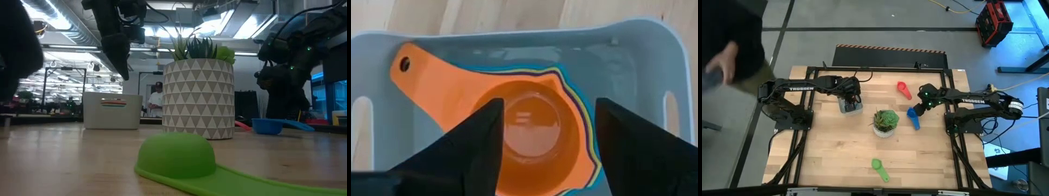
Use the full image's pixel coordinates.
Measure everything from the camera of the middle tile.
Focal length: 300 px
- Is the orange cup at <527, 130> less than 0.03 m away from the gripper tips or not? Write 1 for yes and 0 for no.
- 0
